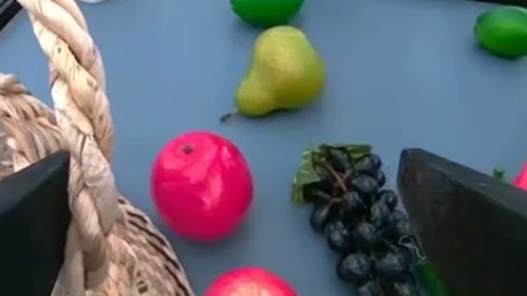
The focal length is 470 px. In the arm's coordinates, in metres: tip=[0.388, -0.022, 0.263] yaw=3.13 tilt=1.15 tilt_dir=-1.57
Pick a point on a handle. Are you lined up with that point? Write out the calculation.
Handle: pixel (85, 196)
Going straight down, the gripper lands: below the image
Gap right in the image ≈ -0.032 m
Gap up in the image ≈ -0.012 m, after correcting for the viewing angle (in raw pixels, the point is above the landing spot)
Image right, in the arm's axes = (cos(yaw), sin(yaw)) = (cos(3.13), sin(3.13)) = (-1.000, 0.012)
Image up, in the arm's axes = (-sin(yaw), cos(yaw)) = (-0.012, -1.000)
Move = gap right · image right + gap up · image up = -0.032 · (-1.000, 0.012) + (-0.012) · (-0.012, -1.000) = (0.032, 0.012) m
New position = tip + move = (0.388, -0.022) + (0.032, 0.012) = (0.420, -0.010) m
Length of the move = √(0.032² + 0.012²) = 0.034 m
Lined up (within 0.02 m)? 0.034 ≥ 0.02, so no
